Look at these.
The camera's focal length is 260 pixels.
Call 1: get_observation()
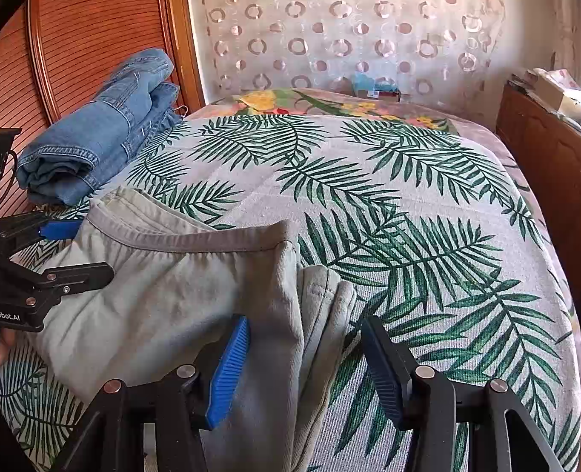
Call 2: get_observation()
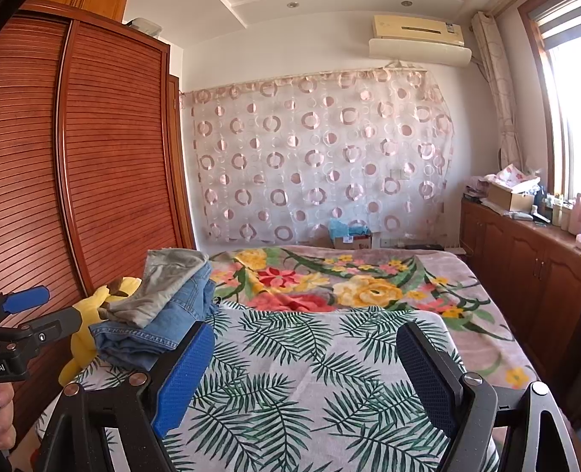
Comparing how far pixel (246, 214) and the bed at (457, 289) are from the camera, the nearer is the bed at (457, 289).
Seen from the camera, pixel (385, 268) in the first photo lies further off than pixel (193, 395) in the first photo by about 0.09 meters.
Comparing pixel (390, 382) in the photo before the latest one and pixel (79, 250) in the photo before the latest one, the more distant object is pixel (79, 250) in the photo before the latest one.
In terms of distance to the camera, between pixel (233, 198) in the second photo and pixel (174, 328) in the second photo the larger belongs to pixel (233, 198) in the second photo.
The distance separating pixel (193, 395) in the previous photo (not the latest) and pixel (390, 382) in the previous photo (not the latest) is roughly 0.06 meters.
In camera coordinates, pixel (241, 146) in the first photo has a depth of 0.29 meters.
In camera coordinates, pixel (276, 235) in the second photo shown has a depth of 2.30 meters.
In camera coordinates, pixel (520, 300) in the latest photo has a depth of 1.06 meters.
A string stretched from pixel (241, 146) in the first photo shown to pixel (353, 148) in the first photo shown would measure 0.12 meters.
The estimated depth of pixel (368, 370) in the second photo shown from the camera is 0.34 meters.
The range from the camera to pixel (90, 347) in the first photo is 0.12 meters.
